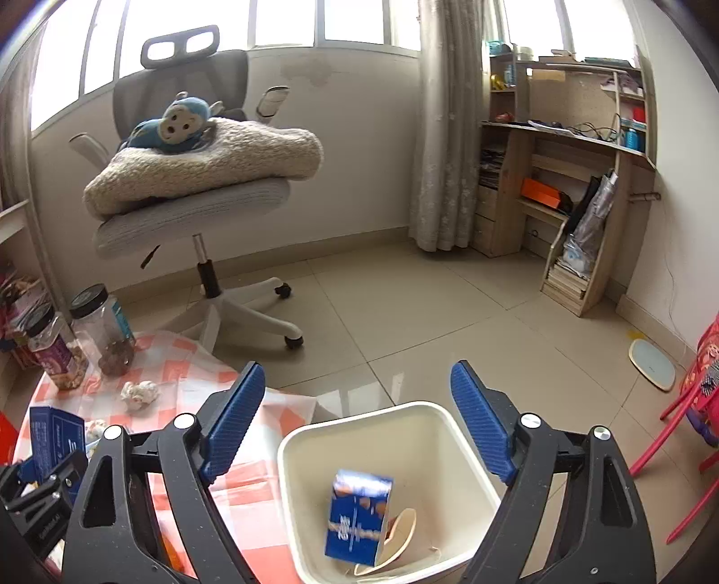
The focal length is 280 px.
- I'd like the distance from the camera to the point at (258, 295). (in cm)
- Around 95 centimeters.
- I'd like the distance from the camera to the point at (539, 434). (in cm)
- Around 6 centimeters.
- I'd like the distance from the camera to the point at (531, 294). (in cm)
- Around 105 centimeters.
